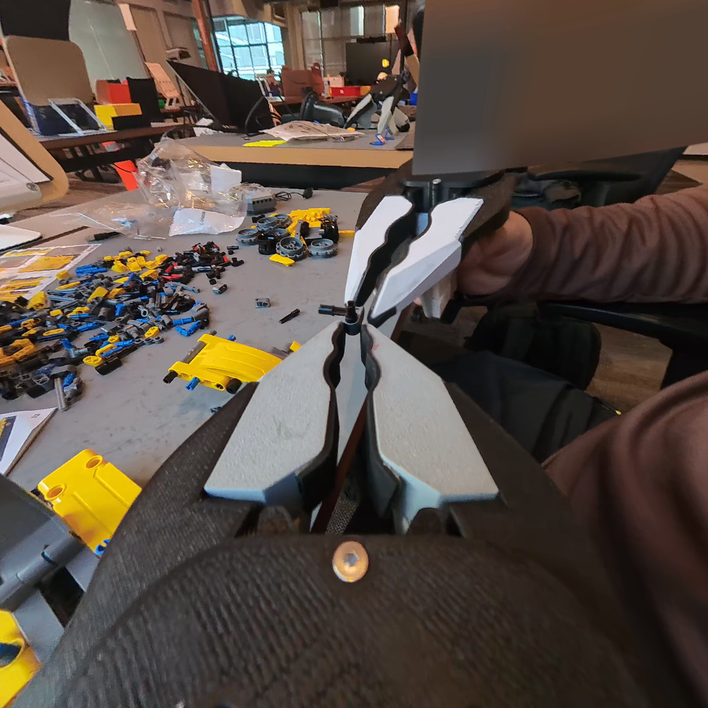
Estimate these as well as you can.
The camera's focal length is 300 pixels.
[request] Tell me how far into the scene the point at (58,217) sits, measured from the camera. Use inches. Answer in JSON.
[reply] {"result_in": 22.4}
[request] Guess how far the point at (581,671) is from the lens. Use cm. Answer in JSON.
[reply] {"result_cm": 3.9}
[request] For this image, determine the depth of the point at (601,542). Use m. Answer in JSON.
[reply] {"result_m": 0.146}
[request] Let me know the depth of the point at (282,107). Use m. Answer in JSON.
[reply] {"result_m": 3.033}
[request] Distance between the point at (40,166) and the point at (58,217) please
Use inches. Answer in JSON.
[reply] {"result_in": 5.4}
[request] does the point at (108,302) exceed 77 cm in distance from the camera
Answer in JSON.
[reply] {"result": false}
